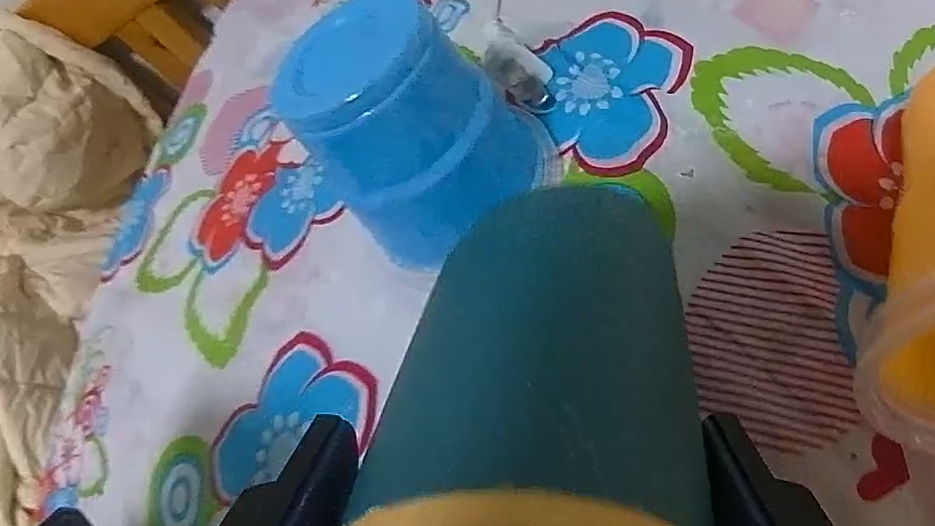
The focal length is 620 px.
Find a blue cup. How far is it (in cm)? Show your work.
Pixel: (420, 142)
Edges: (331, 182), (475, 64)
Apparent size = √((475 − 331)² + (182 − 64)²) = 186 px
Physical size ≈ 5.5 cm
Depth = focal length × physical size / apparent size = 620 × 5.5 / 186 = 18.3 cm
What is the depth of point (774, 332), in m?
0.158
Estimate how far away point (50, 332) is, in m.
0.448
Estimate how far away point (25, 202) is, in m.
0.500
